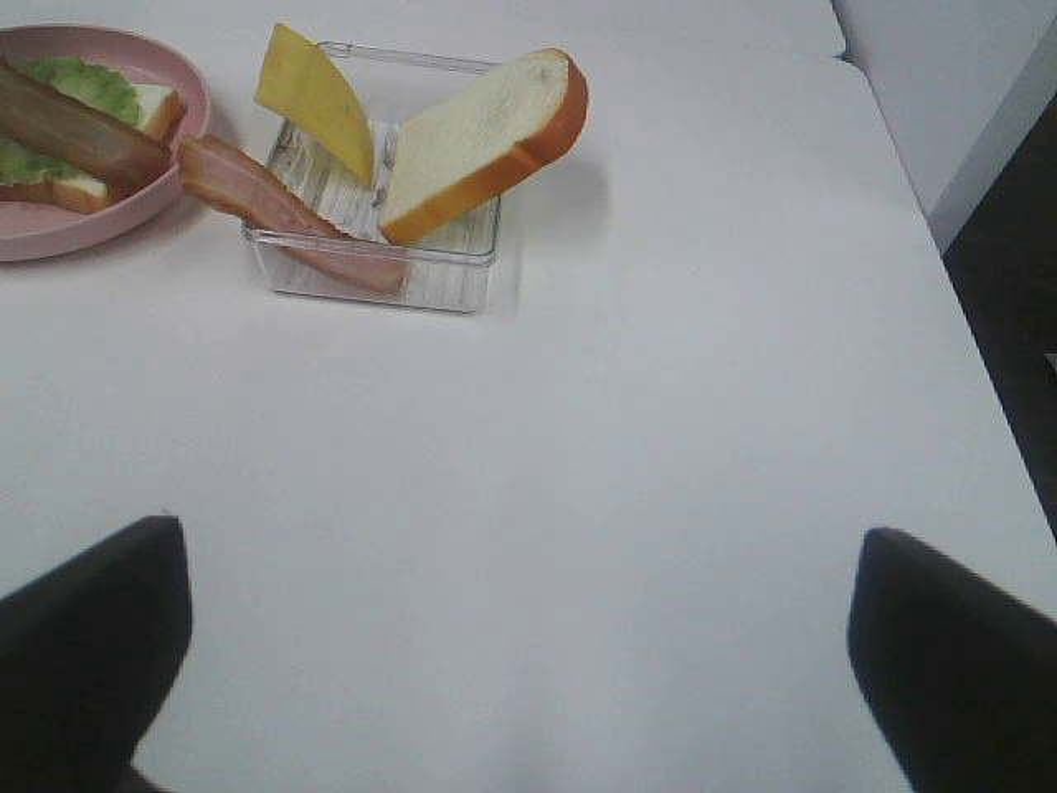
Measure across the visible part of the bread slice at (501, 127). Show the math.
Physical span ~ 13.1 cm
Edges: (385, 199), (583, 77)
Span in pixels = sqrt((583 - 385)**2 + (199 - 77)**2) = 233 px
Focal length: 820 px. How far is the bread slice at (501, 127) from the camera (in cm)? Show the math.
Distance = focal length * physical span / span in pixels = 820 * 13.1 / 233 = 46.1 cm
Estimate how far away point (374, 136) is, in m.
0.553
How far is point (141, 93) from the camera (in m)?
0.513
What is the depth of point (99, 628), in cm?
9.5
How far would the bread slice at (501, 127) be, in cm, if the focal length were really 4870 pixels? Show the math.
Distance = focal length * physical span / span in pixels = 4870 * 13.1 / 233 = 273.8 cm
